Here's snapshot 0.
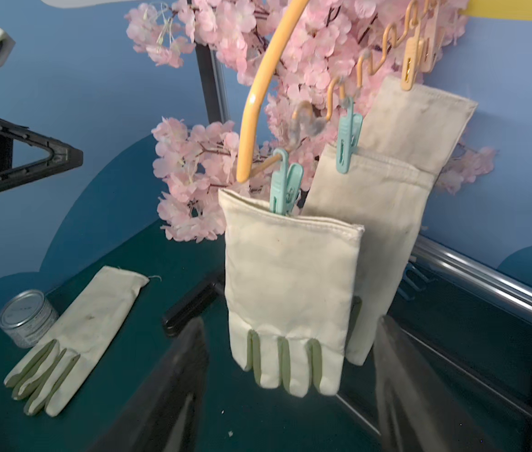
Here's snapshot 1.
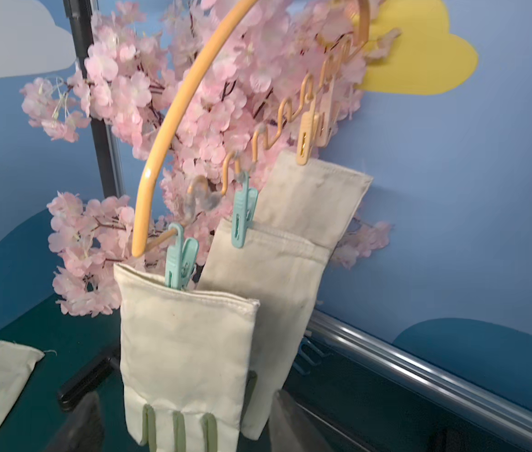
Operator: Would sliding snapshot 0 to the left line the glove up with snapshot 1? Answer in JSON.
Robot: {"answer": "yes"}
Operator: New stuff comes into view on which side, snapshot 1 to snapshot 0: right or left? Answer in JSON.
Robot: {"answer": "left"}
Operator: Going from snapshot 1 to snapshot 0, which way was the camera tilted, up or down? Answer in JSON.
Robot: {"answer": "down"}
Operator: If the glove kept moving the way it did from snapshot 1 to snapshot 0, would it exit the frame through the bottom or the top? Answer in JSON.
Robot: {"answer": "the top"}
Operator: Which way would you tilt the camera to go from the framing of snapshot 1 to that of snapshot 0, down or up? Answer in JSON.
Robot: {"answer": "down"}
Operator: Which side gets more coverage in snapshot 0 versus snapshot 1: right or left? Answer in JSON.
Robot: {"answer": "left"}
